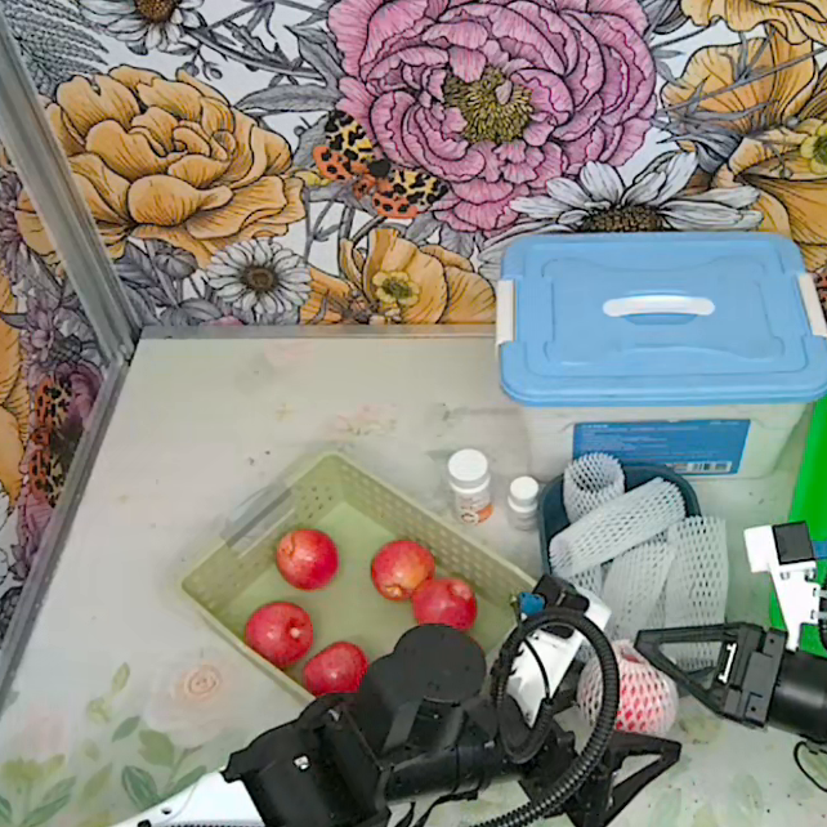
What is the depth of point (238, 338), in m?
1.26
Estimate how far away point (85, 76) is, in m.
1.01
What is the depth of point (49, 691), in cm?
94.1
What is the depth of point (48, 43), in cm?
98.3
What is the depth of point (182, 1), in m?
0.95
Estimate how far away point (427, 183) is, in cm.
112.3
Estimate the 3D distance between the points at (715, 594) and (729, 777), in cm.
16.7
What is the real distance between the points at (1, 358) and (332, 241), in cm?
38.2
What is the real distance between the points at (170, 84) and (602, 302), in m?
0.51
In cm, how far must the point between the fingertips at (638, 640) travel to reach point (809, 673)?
12.3
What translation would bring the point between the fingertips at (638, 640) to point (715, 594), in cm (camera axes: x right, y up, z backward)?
8.6, 0.2, -17.7
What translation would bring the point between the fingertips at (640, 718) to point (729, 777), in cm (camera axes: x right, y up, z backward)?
9.7, -10.7, -17.5
